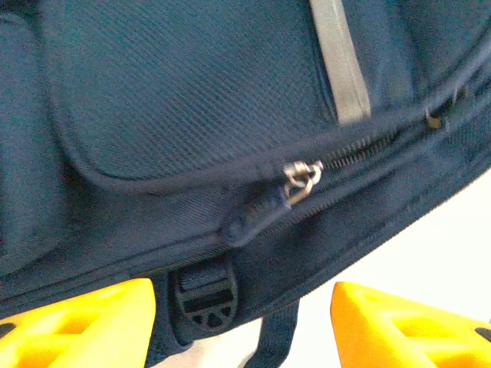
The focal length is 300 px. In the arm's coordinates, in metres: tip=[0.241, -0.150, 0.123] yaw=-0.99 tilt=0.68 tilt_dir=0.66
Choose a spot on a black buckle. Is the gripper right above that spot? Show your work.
Black buckle: at (203, 295)
Spot straight below the gripper: (249, 283)
Gap right in the image ~ -0.021 m
Gap up in the image ~ -0.007 m
Image right, in the arm's axes = (cos(yaw), sin(yaw)) = (cos(-0.99), sin(-0.99)) = (0.549, -0.836)
Image up, in the arm's axes = (-sin(yaw), cos(yaw)) = (0.836, 0.549)
Move = gap right * image right + gap up * image up = -0.021 * (0.549, -0.836) + (-0.007) * (0.836, 0.549) = (-0.017, 0.014) m
New position = tip + move = (0.241, -0.150) + (-0.017, 0.014) = (0.224, -0.136) m
Length of the move = sqrt((-0.017)**2 + 0.014**2) = 0.022 m
Lined up (within 0.02 m)? 0.022 >= 0.02, so no
